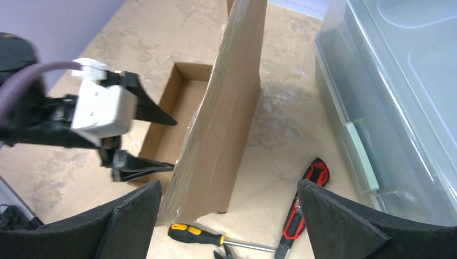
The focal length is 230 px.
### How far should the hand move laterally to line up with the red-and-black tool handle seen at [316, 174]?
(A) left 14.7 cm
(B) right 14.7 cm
(B) right 14.7 cm

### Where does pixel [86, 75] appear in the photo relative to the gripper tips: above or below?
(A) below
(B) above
(B) above

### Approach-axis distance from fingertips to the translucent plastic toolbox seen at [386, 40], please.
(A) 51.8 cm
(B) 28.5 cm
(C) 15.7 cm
(C) 15.7 cm

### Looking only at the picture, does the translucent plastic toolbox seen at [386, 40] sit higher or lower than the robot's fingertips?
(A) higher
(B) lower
(A) higher

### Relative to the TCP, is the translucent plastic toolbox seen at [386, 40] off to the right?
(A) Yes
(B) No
(A) Yes

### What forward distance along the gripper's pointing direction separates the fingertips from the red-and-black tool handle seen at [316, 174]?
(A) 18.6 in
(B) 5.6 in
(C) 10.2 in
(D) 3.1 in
(B) 5.6 in

